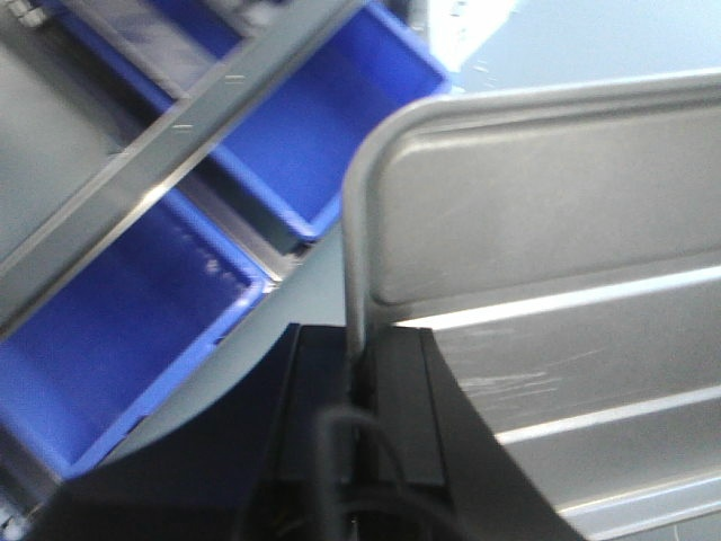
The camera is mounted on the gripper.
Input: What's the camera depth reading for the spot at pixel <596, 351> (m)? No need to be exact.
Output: about 0.16 m
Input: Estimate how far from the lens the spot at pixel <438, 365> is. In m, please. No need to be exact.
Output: about 0.10 m
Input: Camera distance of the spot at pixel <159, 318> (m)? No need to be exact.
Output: about 0.84 m
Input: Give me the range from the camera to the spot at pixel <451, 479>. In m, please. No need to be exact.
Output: about 0.07 m
